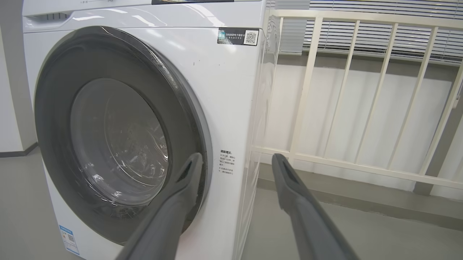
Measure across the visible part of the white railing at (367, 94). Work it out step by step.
Real size ~ 89.7 cm
Opposite edges: (359, 170), (376, 13)
Size in the image = sqrt((376 - 359)**2 + (170 - 13)**2) = 158 px
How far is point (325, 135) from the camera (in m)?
1.259
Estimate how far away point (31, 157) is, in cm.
125.2
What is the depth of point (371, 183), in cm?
127.5
